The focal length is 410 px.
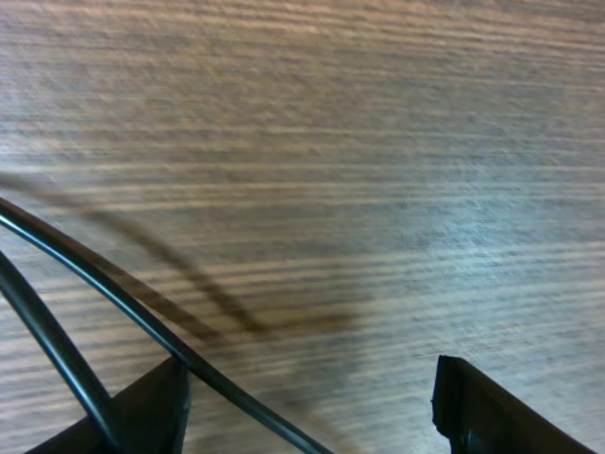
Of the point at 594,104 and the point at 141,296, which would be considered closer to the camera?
the point at 141,296

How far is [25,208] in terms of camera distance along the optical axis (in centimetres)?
8.8

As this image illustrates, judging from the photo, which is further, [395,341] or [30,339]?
[395,341]

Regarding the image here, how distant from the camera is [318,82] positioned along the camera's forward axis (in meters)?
0.100

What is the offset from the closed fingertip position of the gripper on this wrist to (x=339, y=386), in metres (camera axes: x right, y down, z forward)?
(0.007, 0.009, 0.016)

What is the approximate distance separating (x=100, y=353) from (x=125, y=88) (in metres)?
0.060

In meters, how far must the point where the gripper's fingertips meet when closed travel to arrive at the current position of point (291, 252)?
0.030

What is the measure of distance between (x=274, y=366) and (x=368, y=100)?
0.072m

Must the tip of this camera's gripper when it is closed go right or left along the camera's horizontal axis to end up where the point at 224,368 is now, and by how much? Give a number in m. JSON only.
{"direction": "left", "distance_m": 0.023}

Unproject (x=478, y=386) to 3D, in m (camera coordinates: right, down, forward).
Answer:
(0.033, 0.030, 0.075)

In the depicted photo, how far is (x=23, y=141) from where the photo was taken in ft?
0.285

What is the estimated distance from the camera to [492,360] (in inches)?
4.83

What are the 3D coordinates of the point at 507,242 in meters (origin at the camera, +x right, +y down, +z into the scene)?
(0.061, 0.005, 0.119)

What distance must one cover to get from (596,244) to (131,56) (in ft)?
0.475

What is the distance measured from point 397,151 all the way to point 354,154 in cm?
1.2

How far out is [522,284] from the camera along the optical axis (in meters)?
0.123

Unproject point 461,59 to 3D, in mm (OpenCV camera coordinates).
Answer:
(44, -46, 109)

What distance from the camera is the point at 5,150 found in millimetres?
86

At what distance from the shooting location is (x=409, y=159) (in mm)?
109

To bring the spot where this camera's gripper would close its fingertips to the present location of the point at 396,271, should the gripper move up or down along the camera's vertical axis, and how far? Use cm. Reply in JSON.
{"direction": "up", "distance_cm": 2.2}

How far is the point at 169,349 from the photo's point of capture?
0.319ft

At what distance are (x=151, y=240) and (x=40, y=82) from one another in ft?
0.130

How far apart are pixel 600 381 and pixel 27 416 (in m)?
0.170

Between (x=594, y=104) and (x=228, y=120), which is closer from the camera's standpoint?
(x=228, y=120)

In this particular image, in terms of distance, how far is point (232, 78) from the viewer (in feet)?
0.313
